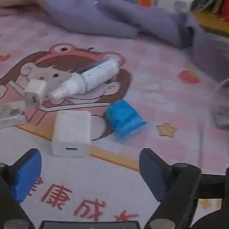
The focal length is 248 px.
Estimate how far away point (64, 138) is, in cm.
26.9
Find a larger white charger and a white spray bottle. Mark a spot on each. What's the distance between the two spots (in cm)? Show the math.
Larger white charger: at (71, 134), depth ≈ 27.3 cm
White spray bottle: at (87, 78), depth ≈ 34.7 cm
Difference across the image ≈ 7.0 cm
Depth difference = 34.7 - 27.3 = 7.4 cm
Distance = √(difference across the image² + depth difference²) = √(7.0² + 7.4²) = 10.2 cm
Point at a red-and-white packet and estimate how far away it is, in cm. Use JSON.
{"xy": [6, 117], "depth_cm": 30.2}
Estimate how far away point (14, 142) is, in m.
0.291
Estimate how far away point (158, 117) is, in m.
0.327
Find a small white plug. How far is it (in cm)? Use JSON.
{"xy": [34, 91], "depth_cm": 32.6}
